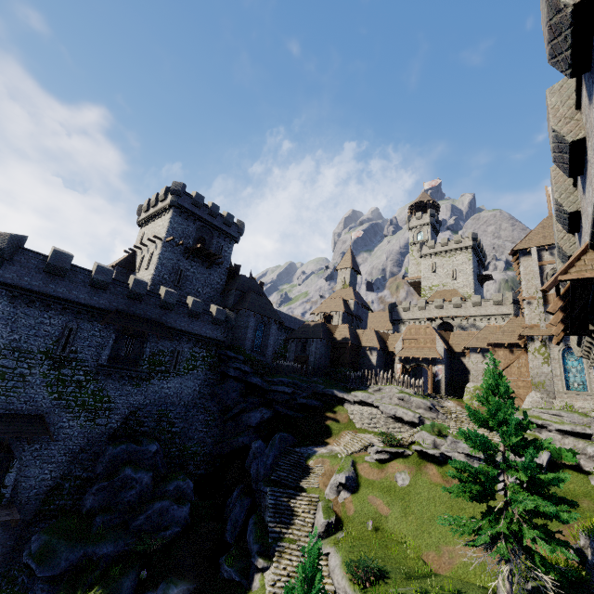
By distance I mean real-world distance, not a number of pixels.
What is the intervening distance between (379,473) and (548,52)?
85.4 feet

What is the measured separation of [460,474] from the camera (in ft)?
41.5

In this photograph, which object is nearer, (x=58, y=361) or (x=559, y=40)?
(x=559, y=40)

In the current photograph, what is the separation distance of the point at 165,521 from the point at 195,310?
17.8 meters

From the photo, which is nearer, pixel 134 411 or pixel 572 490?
pixel 572 490

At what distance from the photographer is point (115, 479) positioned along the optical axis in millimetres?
21953

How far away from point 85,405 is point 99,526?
8.60 metres

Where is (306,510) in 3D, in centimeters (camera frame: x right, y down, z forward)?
(73, 1589, 2216)

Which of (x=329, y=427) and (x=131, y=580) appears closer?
(x=131, y=580)

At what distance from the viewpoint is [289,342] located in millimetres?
51312

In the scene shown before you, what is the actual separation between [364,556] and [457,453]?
1023 cm

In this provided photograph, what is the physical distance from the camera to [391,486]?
22172 millimetres

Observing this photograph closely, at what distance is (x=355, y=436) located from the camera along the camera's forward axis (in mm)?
30828

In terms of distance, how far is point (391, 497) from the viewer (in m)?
21.4

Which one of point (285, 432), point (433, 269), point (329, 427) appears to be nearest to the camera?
point (285, 432)

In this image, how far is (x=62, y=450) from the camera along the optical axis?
2247 centimetres

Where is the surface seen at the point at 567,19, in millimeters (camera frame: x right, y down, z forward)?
(4259, -4376, 4676)

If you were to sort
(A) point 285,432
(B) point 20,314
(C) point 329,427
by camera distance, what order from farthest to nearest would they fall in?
(C) point 329,427 > (A) point 285,432 > (B) point 20,314

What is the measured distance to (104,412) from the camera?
24766mm

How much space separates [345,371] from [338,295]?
58.5 ft

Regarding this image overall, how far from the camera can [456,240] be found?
60875mm

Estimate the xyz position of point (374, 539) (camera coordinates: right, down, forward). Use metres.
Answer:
(4.95, 15.50, 18.97)

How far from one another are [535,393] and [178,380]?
3317cm
